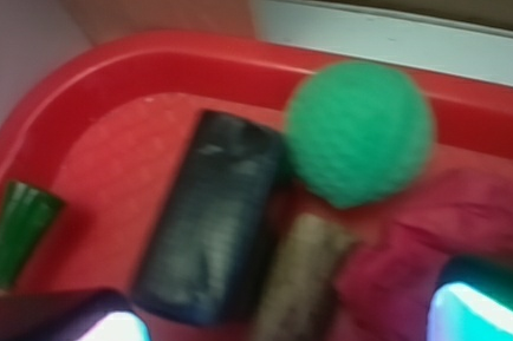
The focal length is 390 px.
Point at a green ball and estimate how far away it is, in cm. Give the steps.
Location: (361, 126)
Edge pixels: (337, 64), (381, 197)
Span in pixels = √((381 − 337)² + (197 − 64)²) = 140 px
Real span ≈ 3.7 cm
Depth = focal length × real span / span in pixels = 390 × 3.7 / 140 = 10.3 cm
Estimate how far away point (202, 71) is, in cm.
14.0
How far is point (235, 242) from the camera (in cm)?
8.4
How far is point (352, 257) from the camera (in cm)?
10.4
